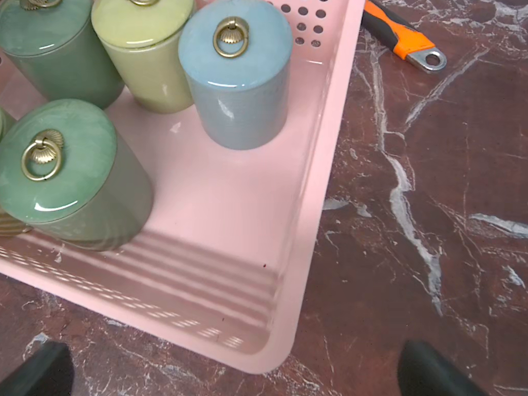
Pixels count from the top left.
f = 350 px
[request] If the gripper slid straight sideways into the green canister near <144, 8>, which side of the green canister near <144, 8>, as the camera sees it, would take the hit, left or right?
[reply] right
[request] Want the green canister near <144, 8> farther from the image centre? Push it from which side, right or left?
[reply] right
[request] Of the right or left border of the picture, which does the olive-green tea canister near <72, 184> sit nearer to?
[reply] left
